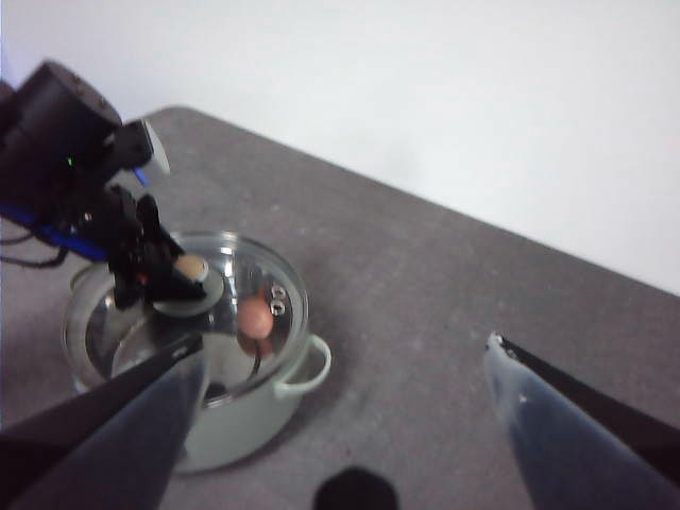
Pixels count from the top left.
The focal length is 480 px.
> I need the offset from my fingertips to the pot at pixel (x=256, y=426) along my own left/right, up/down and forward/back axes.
Left 9 centimetres, down 26 centimetres, forward 26 centimetres.
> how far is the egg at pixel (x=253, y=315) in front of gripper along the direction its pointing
38 centimetres.
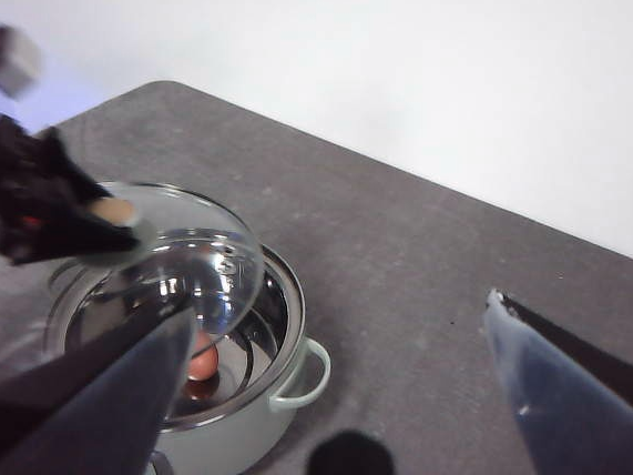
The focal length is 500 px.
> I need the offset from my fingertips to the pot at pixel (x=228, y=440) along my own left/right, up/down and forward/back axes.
Left 10 centimetres, down 26 centimetres, forward 21 centimetres.
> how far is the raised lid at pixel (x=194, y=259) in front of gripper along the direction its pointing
37 centimetres.
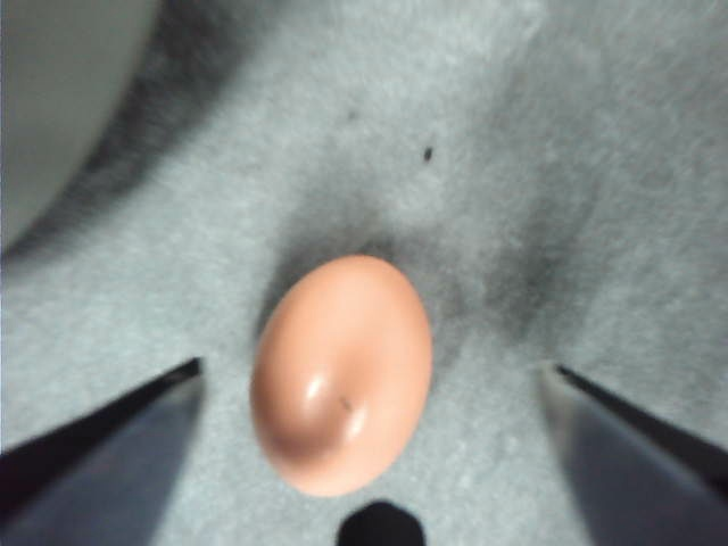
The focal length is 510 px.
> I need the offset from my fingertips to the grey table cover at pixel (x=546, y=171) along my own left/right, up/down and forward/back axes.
Right 5 centimetres, up 5 centimetres, forward 3 centimetres.
